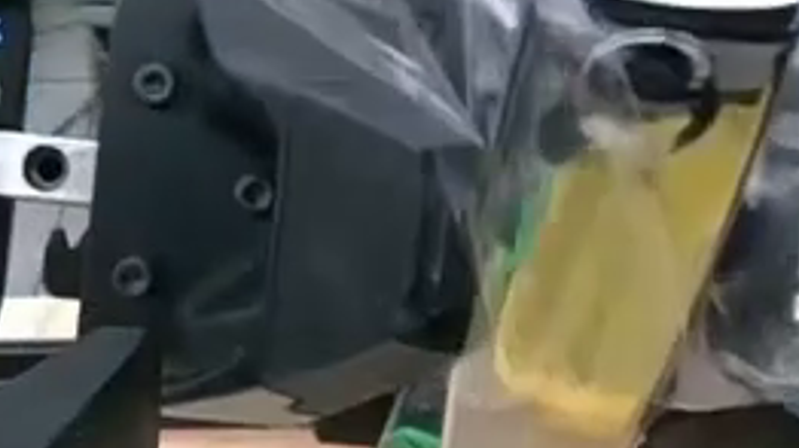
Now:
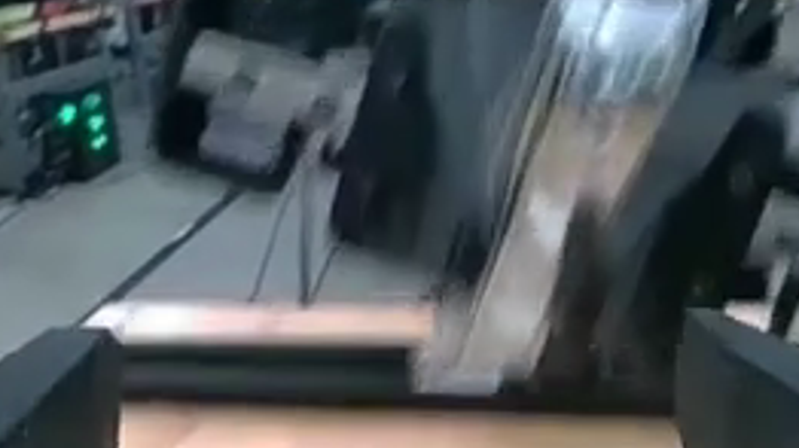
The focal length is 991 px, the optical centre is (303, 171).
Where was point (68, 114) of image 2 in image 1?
out of view
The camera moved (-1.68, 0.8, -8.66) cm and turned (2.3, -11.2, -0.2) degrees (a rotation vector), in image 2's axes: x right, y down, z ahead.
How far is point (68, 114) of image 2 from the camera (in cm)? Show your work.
Same point in image 1: out of view, so can't triangulate
Estimated depth ≈ 495.4 cm
